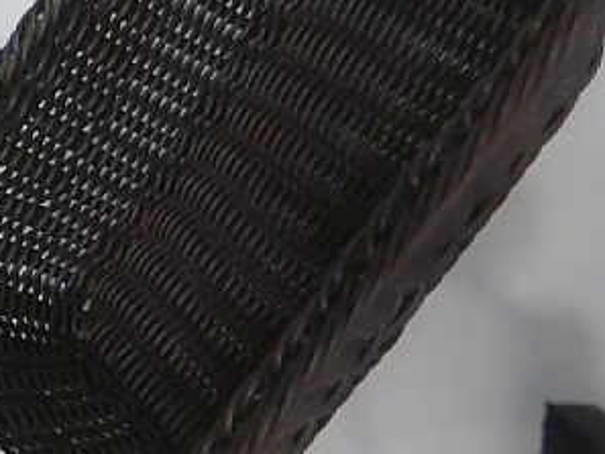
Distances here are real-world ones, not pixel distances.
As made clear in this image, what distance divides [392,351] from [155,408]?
94 mm

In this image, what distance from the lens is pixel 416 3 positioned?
40.4cm

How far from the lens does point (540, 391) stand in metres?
0.35

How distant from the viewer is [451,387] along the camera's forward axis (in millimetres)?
365

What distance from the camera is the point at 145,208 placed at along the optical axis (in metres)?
0.43

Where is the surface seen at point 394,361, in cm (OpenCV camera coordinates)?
(3.3, 4.8, 37.8)

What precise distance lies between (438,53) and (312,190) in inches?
2.70

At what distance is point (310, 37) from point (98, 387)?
164 millimetres

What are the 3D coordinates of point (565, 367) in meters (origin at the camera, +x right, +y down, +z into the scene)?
(0.085, 0.046, 0.350)

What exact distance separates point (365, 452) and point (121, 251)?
134 millimetres

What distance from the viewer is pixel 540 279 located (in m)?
0.36

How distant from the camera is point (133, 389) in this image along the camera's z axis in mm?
406

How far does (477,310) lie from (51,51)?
18.0 centimetres

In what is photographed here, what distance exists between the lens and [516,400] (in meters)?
0.35

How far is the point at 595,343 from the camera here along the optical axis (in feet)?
1.14

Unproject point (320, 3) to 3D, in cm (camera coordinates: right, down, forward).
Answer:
(0.7, -9.1, 42.5)

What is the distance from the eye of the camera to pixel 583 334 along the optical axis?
35.1 centimetres
